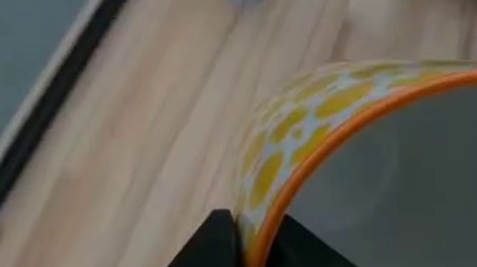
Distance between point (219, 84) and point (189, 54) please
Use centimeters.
approximately 5.2 cm

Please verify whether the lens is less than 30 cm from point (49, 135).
no

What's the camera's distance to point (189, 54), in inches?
approximately 21.7 in

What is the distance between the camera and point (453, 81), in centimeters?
approximately 8.7 cm

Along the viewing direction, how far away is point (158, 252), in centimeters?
approximately 45.1 cm

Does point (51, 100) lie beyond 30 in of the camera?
no

